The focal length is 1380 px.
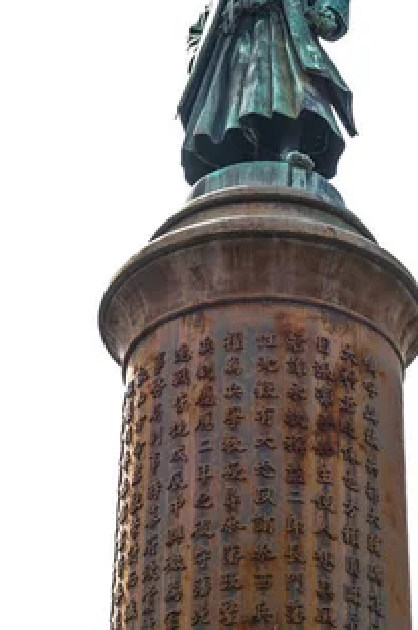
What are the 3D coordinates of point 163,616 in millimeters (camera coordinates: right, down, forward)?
(-216, 1416, 6438)

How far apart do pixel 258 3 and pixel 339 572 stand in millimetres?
4001

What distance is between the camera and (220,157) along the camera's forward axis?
8662 mm

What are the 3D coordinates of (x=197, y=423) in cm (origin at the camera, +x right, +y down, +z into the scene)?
(-6, 54, 681)

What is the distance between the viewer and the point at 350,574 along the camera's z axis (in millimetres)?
6447

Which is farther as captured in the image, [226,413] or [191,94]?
[191,94]

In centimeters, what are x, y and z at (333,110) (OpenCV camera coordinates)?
(78, -127, 873)

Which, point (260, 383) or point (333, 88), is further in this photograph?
point (333, 88)

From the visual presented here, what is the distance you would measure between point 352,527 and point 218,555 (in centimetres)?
68

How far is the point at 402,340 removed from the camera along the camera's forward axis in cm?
765

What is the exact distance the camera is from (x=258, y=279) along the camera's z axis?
7194 mm

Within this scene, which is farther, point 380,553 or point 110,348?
point 110,348

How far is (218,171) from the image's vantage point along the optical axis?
833 centimetres

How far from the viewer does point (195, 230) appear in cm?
728

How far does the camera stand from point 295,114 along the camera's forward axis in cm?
827

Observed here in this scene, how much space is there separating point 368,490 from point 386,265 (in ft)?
4.36

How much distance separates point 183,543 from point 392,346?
67.9 inches

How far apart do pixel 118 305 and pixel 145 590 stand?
175 centimetres

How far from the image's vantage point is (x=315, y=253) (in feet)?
23.7

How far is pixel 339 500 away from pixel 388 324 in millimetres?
1251

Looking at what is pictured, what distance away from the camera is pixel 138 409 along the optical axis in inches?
285
